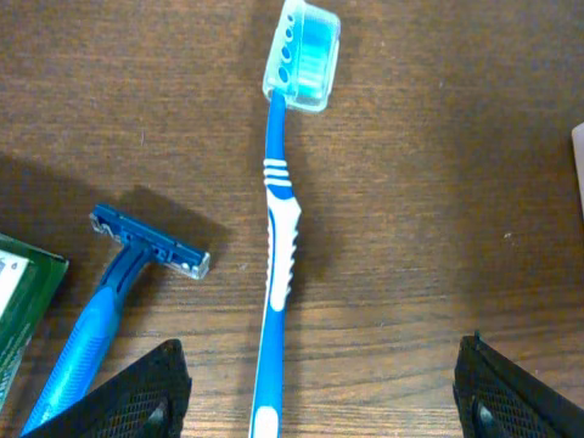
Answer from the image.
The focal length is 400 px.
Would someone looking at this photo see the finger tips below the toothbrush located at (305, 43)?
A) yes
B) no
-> A)
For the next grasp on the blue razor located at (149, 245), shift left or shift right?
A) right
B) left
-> B)
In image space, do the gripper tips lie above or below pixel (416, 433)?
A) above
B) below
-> A)
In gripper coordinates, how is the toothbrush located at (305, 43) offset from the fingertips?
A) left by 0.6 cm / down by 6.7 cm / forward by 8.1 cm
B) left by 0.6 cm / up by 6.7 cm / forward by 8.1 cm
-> B)
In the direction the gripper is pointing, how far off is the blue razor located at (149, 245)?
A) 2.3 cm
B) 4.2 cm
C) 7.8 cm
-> B)
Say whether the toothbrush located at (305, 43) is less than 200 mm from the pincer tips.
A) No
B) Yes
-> B)
